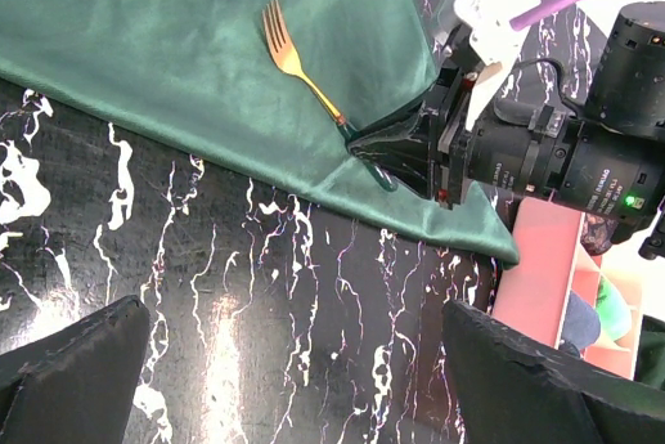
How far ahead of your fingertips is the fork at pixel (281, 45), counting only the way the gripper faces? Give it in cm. Approximately 26.7 centimeters
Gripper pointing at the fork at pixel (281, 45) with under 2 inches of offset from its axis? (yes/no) No
